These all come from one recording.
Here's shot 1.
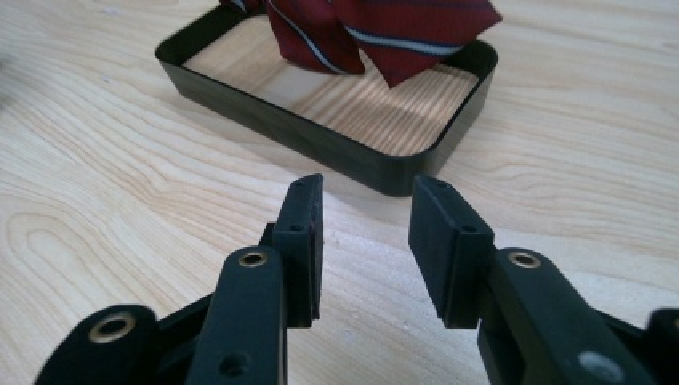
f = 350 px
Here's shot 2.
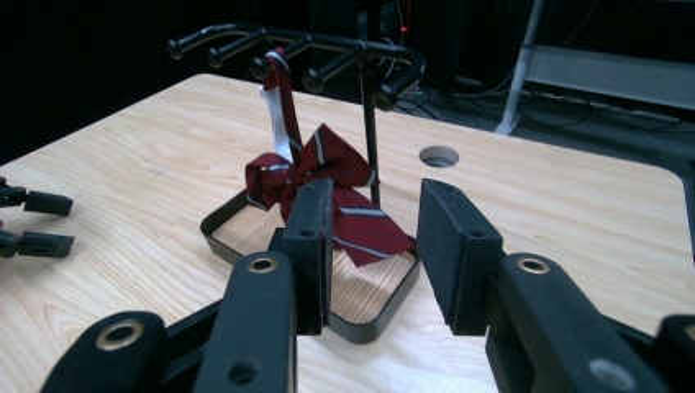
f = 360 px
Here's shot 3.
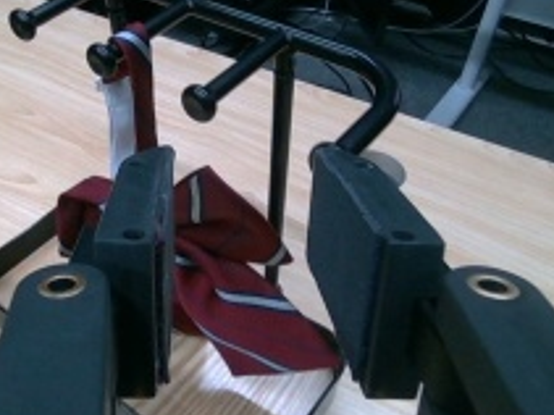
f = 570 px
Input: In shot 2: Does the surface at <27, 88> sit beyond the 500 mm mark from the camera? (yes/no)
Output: yes
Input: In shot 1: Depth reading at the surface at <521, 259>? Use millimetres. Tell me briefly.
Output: Maybe 70 mm.
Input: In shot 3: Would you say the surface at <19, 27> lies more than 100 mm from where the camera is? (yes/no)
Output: yes
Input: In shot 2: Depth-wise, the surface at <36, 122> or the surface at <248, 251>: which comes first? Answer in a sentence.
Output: It's the surface at <248, 251>.
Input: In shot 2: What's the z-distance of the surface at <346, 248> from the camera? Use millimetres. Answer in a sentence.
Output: I'd say 290 mm.
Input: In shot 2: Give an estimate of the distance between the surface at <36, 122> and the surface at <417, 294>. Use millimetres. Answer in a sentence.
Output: The distance is about 1132 mm.
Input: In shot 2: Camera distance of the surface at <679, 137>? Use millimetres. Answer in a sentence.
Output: I'd estimate 1549 mm.
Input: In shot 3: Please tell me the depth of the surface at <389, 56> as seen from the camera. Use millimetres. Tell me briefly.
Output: Estimated at 1863 mm.
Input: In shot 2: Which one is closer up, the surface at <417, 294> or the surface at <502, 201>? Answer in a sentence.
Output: That would be the surface at <417, 294>.
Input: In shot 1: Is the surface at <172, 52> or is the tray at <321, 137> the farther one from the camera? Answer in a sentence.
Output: The surface at <172, 52> is the more distant one.
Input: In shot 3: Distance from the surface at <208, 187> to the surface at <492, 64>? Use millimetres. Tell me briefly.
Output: approx 1858 mm
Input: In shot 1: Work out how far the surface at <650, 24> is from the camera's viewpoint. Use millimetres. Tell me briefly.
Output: Approximately 225 mm.
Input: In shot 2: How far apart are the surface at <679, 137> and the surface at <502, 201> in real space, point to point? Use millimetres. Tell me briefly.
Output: Best guess: 1762 mm.
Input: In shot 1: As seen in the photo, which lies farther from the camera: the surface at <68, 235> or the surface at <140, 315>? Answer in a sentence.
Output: The surface at <68, 235> sits farther back.
